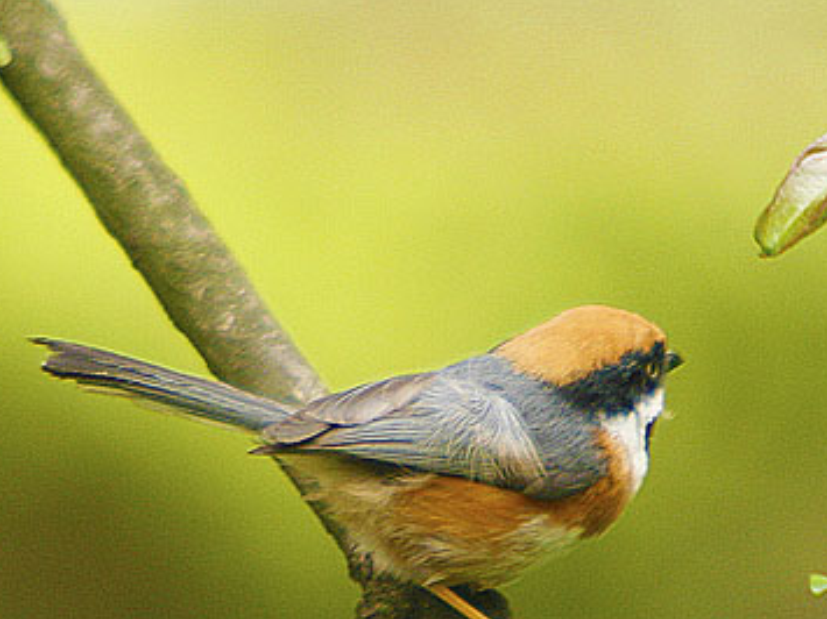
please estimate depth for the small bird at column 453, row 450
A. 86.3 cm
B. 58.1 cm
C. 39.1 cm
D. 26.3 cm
C.
